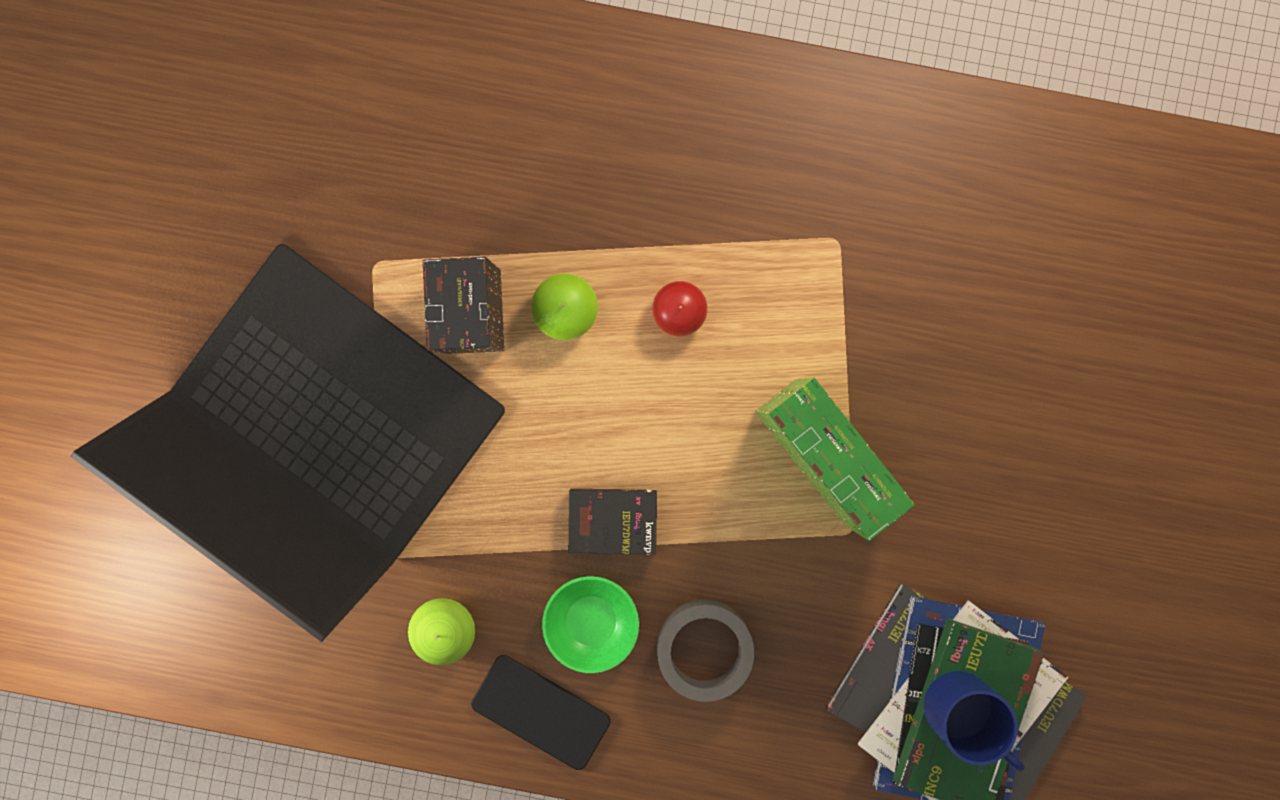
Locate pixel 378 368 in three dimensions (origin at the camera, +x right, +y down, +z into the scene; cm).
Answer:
(-28.7, -3.5, 177.6)

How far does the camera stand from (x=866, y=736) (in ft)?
5.700

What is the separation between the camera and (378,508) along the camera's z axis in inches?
69.93

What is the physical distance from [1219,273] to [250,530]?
108.2cm

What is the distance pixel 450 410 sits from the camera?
1.776 metres

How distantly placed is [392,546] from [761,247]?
52.2cm

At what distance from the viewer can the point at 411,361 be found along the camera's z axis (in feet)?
5.828

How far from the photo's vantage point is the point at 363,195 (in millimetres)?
1788

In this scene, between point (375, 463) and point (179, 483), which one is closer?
point (179, 483)

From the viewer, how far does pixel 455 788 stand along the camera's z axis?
2.501 metres

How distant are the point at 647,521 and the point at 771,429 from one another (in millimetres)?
167

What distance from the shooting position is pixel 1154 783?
1.790 metres

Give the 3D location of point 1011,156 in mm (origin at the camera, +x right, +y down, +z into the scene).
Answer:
(410, -269, 1786)

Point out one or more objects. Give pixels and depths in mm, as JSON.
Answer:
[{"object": "box", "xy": [612, 521], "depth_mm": 1757}, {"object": "laptop", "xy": [299, 443], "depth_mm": 1776}]

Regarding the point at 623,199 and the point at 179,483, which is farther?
the point at 623,199

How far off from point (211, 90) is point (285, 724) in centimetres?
70.5

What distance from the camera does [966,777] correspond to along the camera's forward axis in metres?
1.691
